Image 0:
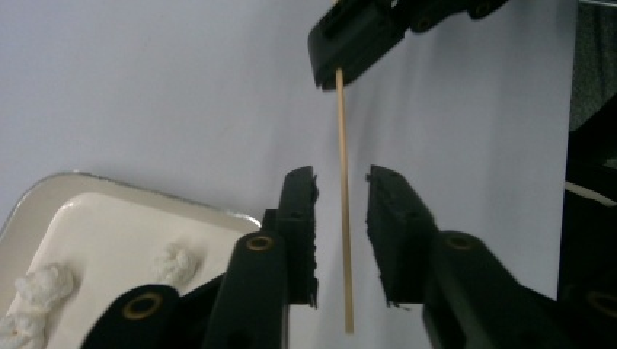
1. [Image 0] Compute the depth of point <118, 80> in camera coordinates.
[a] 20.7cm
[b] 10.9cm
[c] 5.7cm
a
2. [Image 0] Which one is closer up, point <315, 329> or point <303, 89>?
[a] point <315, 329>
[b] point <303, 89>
a
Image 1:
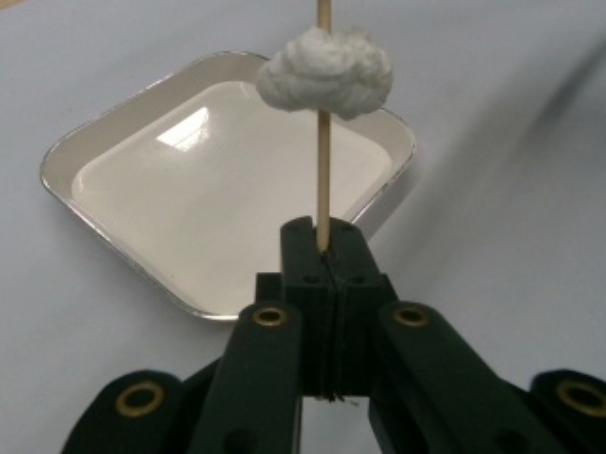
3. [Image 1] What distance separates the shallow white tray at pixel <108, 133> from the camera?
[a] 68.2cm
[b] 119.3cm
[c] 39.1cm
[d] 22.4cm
d
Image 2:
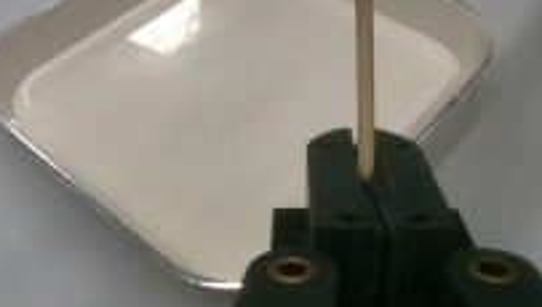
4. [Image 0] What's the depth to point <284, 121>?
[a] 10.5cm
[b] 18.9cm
b
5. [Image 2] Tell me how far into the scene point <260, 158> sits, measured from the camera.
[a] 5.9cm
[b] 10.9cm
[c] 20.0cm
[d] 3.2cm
c
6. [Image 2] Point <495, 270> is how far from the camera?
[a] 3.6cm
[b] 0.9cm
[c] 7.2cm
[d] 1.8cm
c
